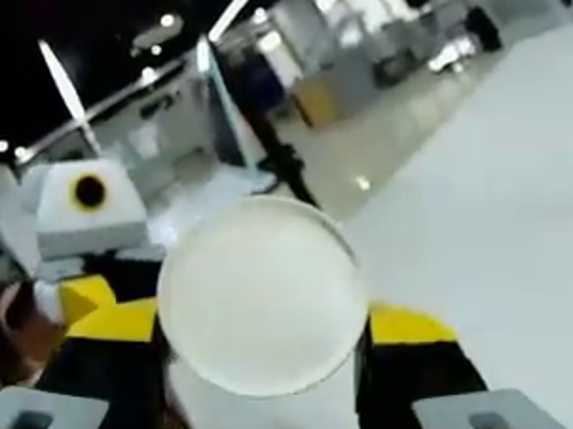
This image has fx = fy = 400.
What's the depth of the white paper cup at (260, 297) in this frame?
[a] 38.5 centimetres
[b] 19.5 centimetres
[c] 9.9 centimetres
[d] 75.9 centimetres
c
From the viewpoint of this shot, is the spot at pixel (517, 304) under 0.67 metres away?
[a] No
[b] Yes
b
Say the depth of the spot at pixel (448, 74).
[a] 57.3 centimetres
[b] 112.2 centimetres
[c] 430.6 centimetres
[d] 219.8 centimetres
c
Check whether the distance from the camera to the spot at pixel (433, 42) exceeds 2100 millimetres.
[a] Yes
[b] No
a
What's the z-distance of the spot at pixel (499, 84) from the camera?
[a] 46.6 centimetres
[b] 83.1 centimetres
b
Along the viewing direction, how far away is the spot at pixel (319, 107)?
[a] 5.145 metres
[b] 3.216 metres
a
